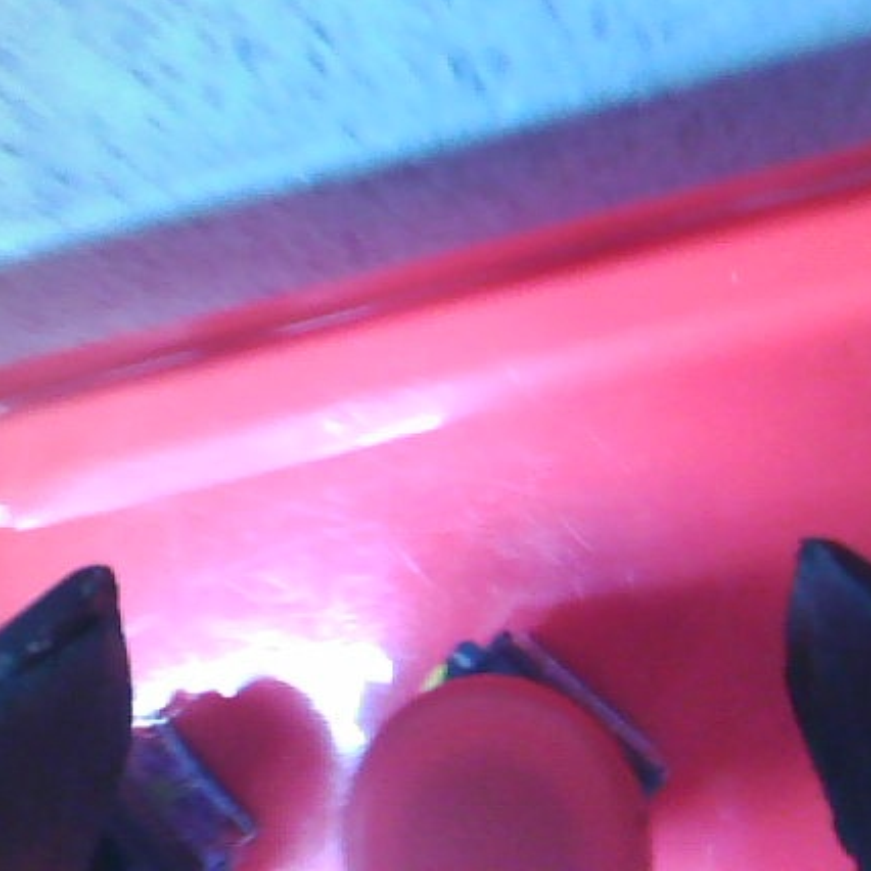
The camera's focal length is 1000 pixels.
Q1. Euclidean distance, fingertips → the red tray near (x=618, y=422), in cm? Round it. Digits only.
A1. 9

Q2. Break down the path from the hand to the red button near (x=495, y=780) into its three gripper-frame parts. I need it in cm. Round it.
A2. right by 0, down by 1, back by 1

